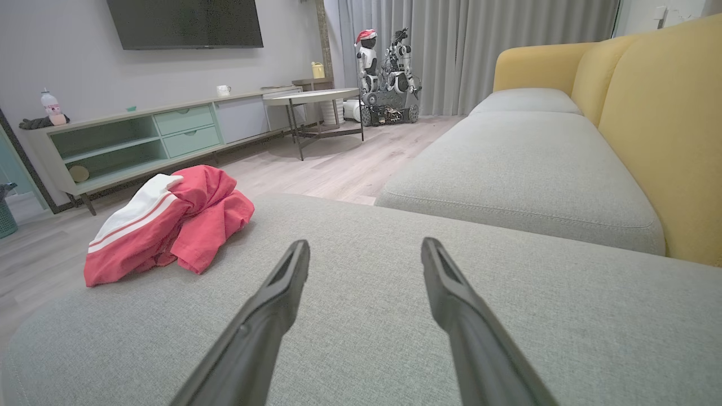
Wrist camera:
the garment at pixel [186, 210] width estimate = 21 cm
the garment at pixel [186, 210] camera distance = 38 cm
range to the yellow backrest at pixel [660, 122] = 59 cm
